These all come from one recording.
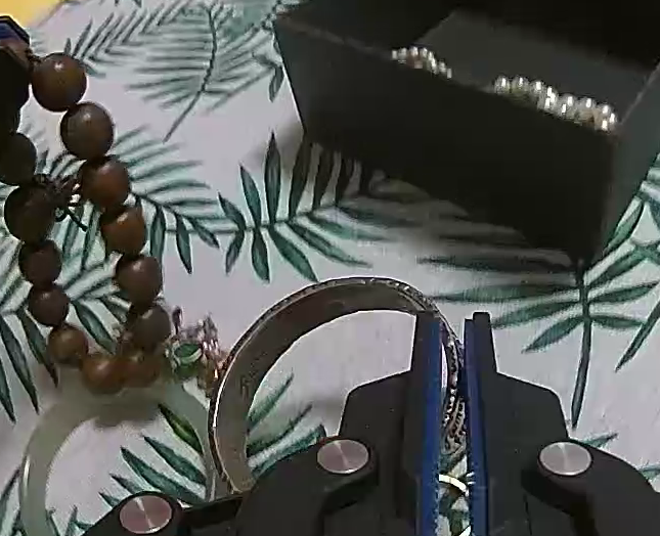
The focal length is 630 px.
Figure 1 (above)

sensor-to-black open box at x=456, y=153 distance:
7.6 inches
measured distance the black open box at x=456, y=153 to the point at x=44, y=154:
8.1 inches
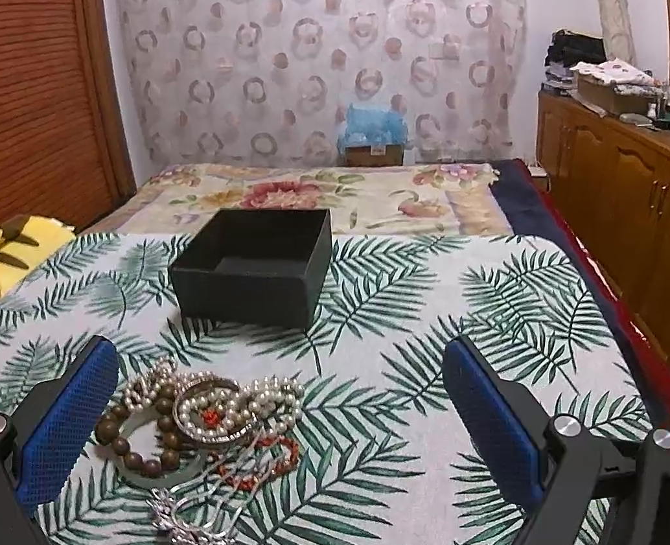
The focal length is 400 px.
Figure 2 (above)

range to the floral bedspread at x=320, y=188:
53.8 inches
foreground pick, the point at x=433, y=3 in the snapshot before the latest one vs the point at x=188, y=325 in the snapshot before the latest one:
the point at x=188, y=325 in the snapshot before the latest one
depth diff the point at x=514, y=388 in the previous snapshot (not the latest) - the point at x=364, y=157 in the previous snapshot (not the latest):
-5.3 inches
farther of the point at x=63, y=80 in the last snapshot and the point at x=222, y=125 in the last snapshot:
the point at x=222, y=125 in the last snapshot
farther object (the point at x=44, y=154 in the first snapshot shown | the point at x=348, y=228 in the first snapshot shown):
the point at x=44, y=154 in the first snapshot shown
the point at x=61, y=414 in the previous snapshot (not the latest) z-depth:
7.7 inches
